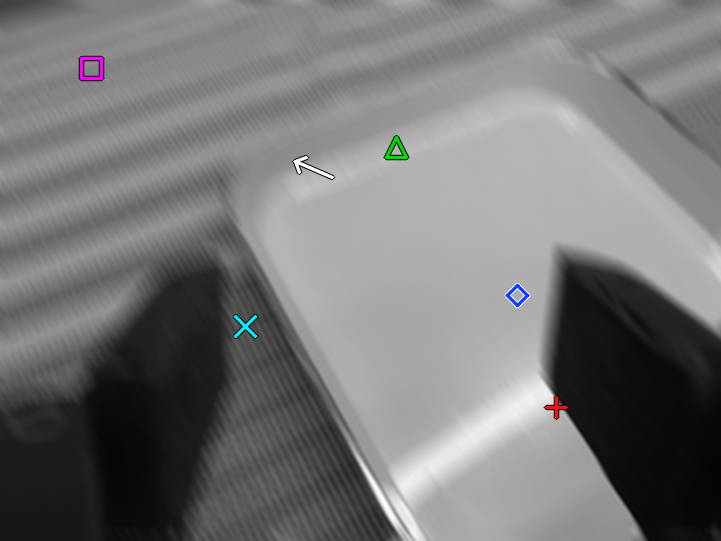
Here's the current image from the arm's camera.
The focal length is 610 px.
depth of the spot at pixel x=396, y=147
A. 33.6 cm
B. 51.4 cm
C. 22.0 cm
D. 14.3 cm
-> C
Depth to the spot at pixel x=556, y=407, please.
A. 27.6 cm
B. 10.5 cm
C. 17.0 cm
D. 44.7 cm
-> C
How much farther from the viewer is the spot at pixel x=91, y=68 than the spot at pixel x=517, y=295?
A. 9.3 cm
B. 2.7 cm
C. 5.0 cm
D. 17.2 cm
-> C
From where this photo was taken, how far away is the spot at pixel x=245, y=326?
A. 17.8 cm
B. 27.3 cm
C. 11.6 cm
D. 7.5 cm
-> A
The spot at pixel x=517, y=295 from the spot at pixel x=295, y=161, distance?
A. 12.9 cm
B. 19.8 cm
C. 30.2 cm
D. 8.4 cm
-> D
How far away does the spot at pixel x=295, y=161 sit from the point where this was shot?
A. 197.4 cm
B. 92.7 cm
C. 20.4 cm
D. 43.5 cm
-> C
